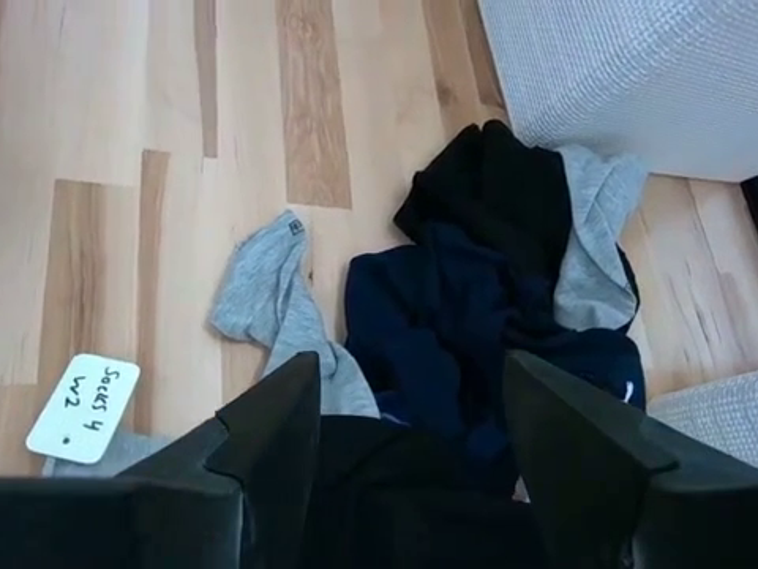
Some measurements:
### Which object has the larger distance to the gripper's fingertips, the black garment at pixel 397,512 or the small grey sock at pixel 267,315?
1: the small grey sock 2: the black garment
1

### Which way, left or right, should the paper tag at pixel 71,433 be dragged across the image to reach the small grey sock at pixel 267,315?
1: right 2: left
1

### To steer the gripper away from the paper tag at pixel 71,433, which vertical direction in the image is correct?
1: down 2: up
2

